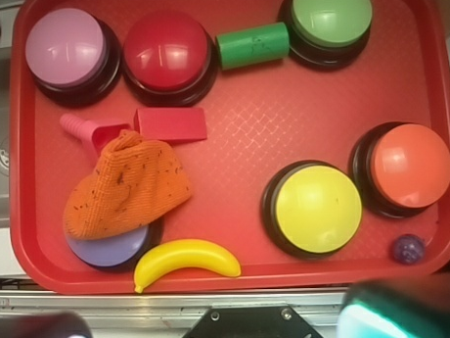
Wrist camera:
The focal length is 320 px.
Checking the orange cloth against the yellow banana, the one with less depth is the orange cloth.
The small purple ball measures 1.2 in across.
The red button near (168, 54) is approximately 3.0 in in width.
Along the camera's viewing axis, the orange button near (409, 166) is 10.4 in out.
